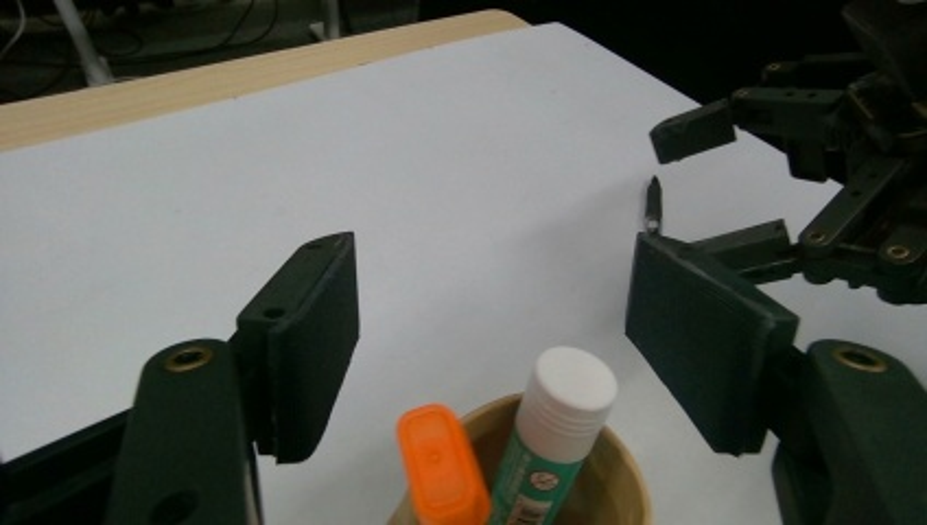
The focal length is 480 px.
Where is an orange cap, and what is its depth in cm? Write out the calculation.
Position in the image: (449, 493)
Edge pixels: (409, 479), (475, 457)
Span in the image = √((475 - 409)² + (479 - 457)²) = 70 px
True span ≈ 1.4 cm
Depth = focal length · true span / span in the image = 480 · 1.4 / 70 = 9.6 cm
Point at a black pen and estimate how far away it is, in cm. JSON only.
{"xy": [654, 191], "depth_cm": 37.0}
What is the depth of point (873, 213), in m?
0.166
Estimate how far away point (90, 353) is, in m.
0.236
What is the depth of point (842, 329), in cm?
31.3
